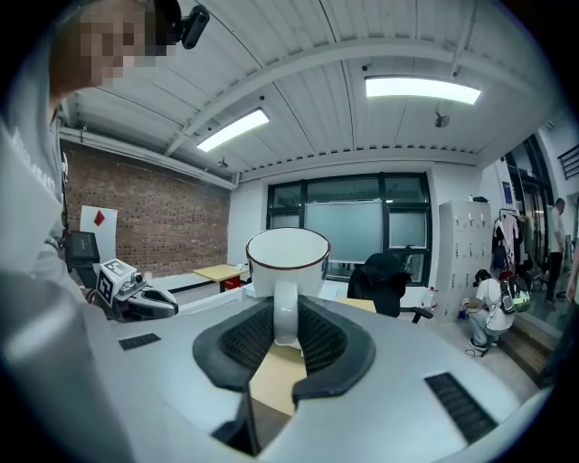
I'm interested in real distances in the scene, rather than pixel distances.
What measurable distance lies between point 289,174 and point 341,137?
1.376 meters

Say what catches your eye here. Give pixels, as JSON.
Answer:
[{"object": "cup", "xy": [288, 263]}]

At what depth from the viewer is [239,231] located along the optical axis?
11.805ft

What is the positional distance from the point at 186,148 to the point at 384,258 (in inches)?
144.01

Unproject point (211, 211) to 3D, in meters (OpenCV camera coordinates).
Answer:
(-1.973, -0.466, 3.277)

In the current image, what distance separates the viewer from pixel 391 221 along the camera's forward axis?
2341 millimetres

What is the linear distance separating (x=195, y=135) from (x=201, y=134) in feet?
0.370

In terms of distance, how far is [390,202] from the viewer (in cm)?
236.4

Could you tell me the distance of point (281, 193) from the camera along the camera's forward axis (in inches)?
139.93

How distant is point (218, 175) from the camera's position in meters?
3.457

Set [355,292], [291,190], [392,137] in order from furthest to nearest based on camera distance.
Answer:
[291,190], [392,137], [355,292]

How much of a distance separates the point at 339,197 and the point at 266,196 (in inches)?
72.07

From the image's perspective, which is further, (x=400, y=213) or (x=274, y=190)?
(x=274, y=190)

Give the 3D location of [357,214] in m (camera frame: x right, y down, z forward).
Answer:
(1.493, -0.300, 2.676)

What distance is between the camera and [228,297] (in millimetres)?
563

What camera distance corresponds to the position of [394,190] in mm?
2352

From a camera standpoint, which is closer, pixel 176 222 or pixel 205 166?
pixel 176 222

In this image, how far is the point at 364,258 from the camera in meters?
2.570
